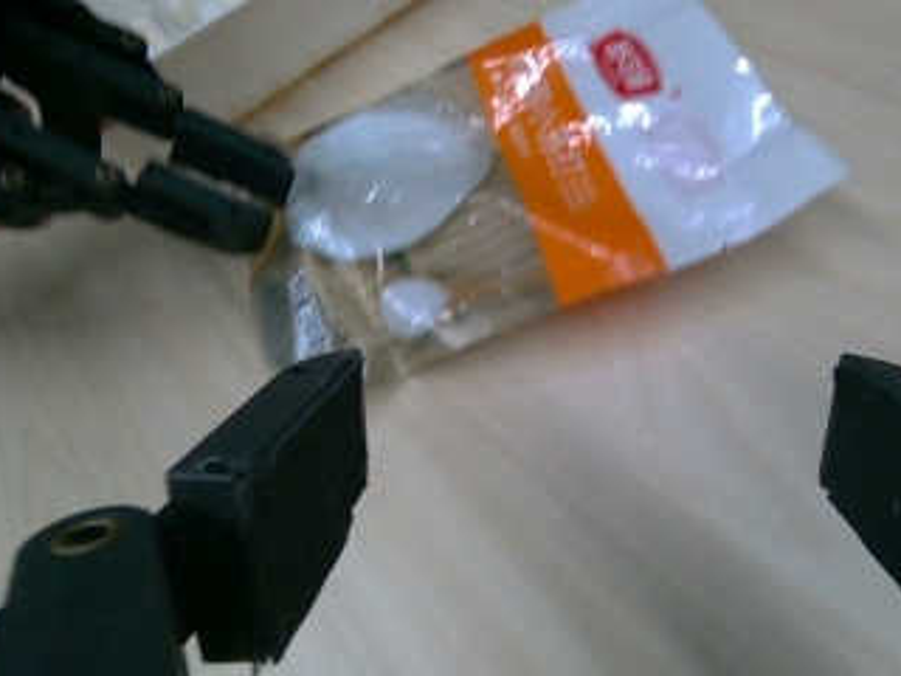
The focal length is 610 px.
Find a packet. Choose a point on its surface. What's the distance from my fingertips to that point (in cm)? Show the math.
Where the fingertips would meet: pixel (582, 373), depth ≈ 11.2 cm
Packet: pixel (595, 153), depth ≈ 23.2 cm
Forward = object depth − fingertip depth = 23.2 − 11.2 = 12.0 cm
Right of the fingertips ≈ 1.4 cm
Down from the fingertips ≈ -7.6 cm
Total distance = √(forward² + right² + down²) = √(12.0² + 1.4² + (-7.6)²) = 14.3 cm
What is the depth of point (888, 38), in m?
0.260
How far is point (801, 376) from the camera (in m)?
0.187
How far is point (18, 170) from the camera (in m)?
0.189
